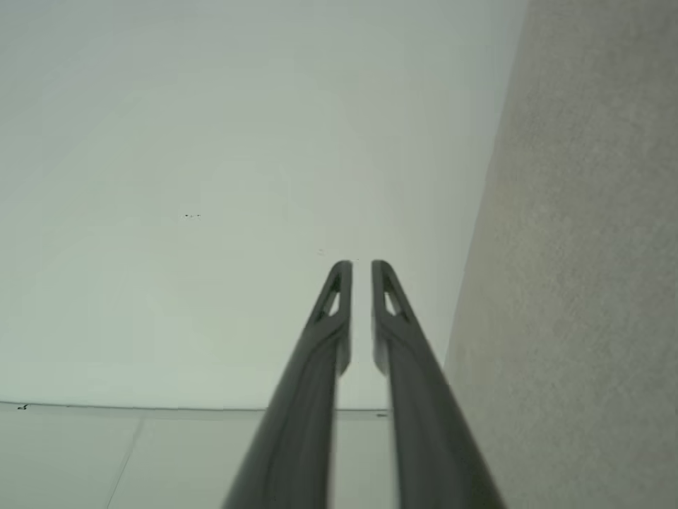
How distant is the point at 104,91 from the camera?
0.53 meters

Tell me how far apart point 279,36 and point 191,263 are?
16.68 inches

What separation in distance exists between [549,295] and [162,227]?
618mm

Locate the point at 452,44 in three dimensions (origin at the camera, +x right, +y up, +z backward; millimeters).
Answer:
(166, 310, -486)

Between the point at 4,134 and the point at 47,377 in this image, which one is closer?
the point at 4,134

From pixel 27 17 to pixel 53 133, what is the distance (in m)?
0.16

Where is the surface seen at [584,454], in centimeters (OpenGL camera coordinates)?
(14.3, -11.7, -18.9)

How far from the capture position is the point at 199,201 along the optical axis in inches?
23.99

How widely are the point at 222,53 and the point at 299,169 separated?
207 mm

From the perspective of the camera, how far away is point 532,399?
24.5 centimetres

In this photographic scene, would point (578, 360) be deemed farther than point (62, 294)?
No

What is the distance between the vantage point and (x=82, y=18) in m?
0.48

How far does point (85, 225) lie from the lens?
2.067 feet

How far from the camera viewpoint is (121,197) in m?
0.60

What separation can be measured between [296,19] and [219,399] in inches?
32.71

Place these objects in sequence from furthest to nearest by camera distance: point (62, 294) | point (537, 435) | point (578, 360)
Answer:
point (62, 294)
point (537, 435)
point (578, 360)

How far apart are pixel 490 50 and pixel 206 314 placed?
0.70 metres

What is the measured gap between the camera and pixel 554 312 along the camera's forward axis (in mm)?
220

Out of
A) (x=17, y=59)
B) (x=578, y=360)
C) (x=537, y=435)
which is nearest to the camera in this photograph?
(x=578, y=360)

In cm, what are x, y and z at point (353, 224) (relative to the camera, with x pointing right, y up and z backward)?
(2.8, 5.9, -66.6)

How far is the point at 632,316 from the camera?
0.16 metres

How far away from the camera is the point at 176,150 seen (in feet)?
1.89

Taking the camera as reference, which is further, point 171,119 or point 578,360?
point 171,119
